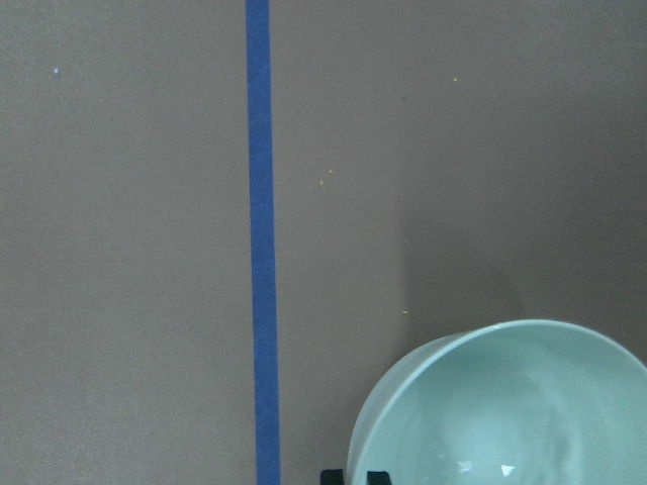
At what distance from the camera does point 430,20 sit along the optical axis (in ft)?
0.665

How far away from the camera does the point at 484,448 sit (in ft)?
0.666

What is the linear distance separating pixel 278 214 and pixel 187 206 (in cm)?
3.9

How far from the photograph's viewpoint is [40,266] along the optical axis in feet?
0.650

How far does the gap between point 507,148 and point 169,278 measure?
0.511 ft

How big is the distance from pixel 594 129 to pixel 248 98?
0.495 ft

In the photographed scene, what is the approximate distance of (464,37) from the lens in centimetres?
20.3

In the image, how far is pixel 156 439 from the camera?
0.198m

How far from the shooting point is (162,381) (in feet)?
0.650

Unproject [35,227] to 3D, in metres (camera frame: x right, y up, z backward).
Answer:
(-0.122, 0.007, -0.198)

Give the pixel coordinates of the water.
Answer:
(505, 423)

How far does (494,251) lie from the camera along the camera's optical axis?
0.669 ft

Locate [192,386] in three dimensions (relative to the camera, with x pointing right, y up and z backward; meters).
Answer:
(-0.055, -0.060, -0.198)

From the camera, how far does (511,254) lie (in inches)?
8.03

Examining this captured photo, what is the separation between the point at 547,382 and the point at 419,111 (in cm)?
12.6
